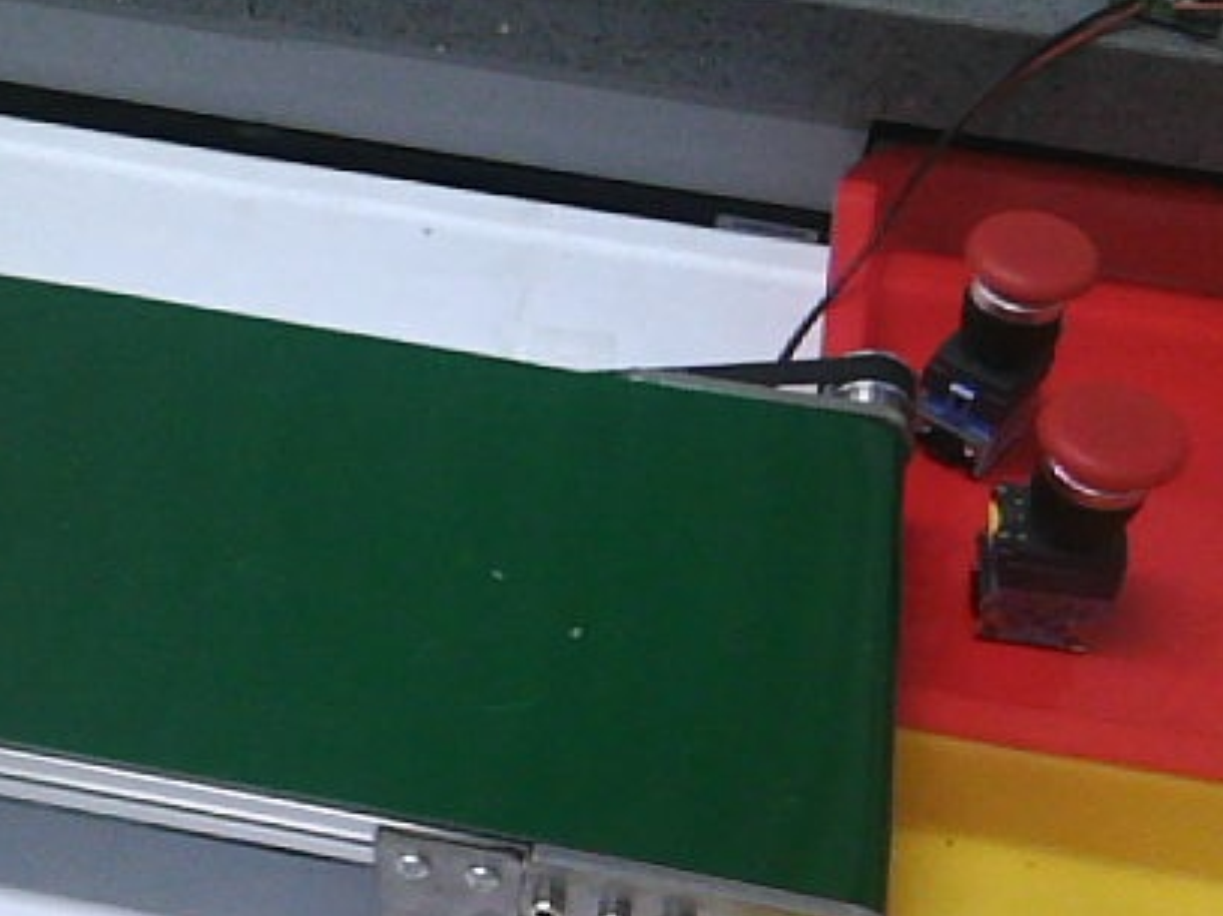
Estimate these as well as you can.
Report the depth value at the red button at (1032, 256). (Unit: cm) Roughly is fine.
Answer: 43 cm.
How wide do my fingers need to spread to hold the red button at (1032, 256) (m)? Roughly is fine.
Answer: 0.04 m.
